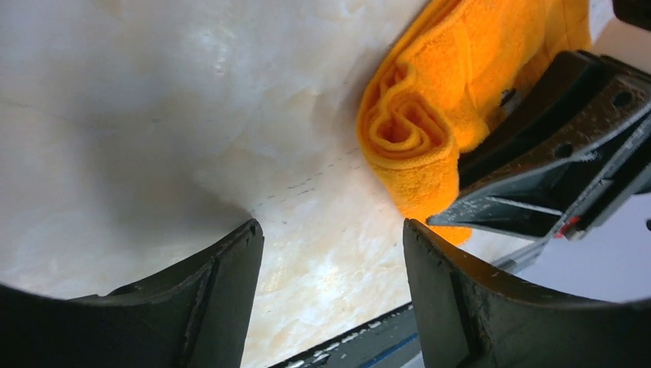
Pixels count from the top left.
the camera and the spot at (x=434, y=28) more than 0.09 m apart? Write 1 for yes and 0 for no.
1

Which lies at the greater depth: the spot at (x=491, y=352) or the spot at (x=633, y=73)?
the spot at (x=633, y=73)

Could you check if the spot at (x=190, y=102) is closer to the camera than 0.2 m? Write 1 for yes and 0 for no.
1

